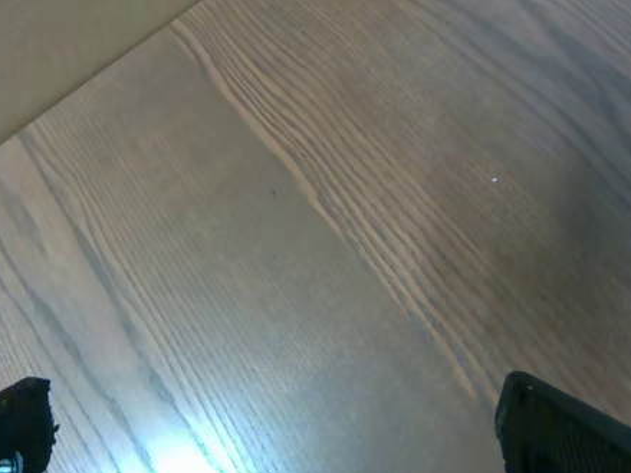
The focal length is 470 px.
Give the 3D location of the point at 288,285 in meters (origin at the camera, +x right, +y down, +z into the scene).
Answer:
(-0.024, 0.041, 0.390)

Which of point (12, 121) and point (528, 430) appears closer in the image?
point (528, 430)

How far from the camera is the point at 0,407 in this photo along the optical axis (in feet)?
0.24

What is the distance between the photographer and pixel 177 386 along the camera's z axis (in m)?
0.37

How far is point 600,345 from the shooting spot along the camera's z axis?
1.204 ft

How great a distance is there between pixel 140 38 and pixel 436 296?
1.262 ft

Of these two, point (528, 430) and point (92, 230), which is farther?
point (92, 230)

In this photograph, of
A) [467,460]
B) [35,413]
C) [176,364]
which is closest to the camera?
[35,413]

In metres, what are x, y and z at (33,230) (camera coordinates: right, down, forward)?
(-0.268, -0.005, 0.415)

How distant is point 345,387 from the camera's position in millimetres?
366

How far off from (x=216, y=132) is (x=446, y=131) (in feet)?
0.68

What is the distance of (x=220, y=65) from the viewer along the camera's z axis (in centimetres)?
45.4

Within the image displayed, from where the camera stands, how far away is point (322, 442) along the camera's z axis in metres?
0.36

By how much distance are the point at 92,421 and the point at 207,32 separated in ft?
1.25

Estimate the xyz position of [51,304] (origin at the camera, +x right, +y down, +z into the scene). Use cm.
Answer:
(-23.8, 6.1, 39.5)

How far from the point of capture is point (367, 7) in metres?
0.46

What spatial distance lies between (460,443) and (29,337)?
14.40 inches

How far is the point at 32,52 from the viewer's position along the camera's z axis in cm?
40.3

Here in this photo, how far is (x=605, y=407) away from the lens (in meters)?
0.35

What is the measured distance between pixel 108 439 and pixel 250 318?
15.1 centimetres

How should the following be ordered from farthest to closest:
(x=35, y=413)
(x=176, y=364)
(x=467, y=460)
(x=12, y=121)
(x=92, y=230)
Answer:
(x=12, y=121) > (x=92, y=230) > (x=176, y=364) > (x=467, y=460) > (x=35, y=413)

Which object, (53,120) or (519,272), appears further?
(53,120)

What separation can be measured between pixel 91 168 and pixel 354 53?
0.903 feet
